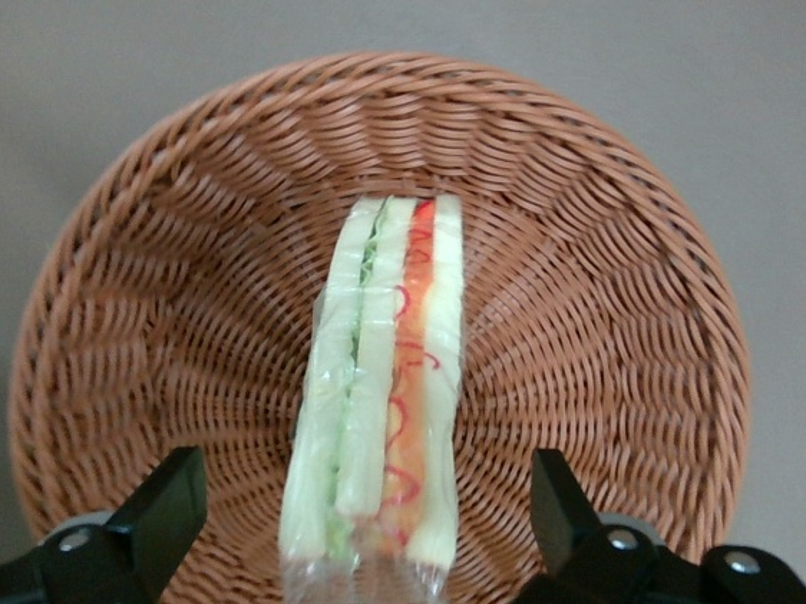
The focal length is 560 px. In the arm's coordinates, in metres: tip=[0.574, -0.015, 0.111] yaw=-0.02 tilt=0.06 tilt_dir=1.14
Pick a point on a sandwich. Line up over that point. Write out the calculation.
Sandwich: at (382, 386)
Where the gripper would land: (372, 456)
Error right in the image: about 0.003 m
Error up in the image: about 0.016 m
Image right, in the arm's axes = (cos(yaw), sin(yaw)) = (cos(-0.02), sin(-0.02)) = (1.000, -0.020)
Image up, in the arm's axes = (-sin(yaw), cos(yaw)) = (0.020, 1.000)
Move = error right * image right + error up * image up = 0.003 * (1.000, -0.020) + 0.016 * (0.020, 1.000) = (0.003, 0.016) m
New position = tip + move = (0.574, -0.015) + (0.003, 0.016) = (0.577, 0.001) m
Distance to move = sqrt(0.003^2 + 0.016^2) = 0.016 m
Lined up already (within 0.02 m)? 0.016 < 0.02, so yes
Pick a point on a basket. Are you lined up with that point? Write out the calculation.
Basket: at (167, 300)
Where the gripper would land: (372, 456)
Error right in the image: about -0.095 m
Error up in the image: about 0.034 m
Image right, in the arm's axes = (cos(yaw), sin(yaw)) = (cos(-0.02), sin(-0.02)) = (1.000, -0.020)
Image up, in the arm's axes = (-sin(yaw), cos(yaw)) = (0.020, 1.000)
Move = error right * image right + error up * image up = -0.095 * (1.000, -0.020) + 0.034 * (0.020, 1.000) = (-0.094, 0.036) m
New position = tip + move = (0.574, -0.015) + (-0.094, 0.036) = (0.480, 0.021) m
Distance to move = sqrt((-0.094)^2 + 0.036^2) = 0.101 m
Lined up (within 0.02 m)? 0.101 >= 0.02, so no
